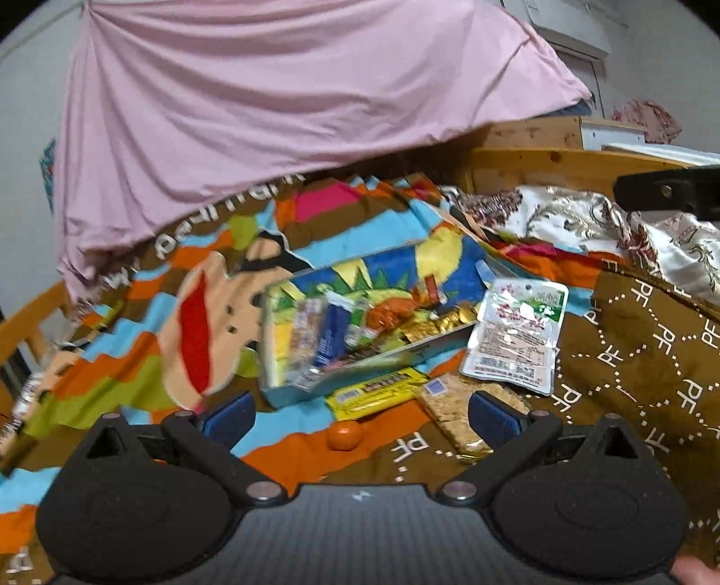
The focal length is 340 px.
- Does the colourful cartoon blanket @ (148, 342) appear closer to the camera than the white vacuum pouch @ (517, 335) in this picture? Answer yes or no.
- No.
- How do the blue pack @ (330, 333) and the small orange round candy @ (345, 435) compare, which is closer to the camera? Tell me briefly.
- Closer: the small orange round candy
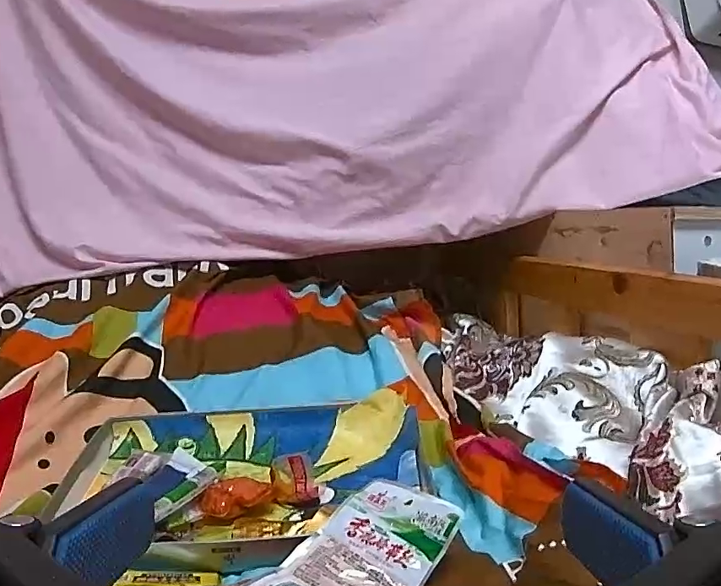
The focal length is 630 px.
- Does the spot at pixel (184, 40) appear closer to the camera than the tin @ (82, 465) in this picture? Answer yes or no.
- No.
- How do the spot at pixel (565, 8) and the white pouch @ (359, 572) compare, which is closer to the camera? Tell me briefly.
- Closer: the white pouch @ (359, 572)
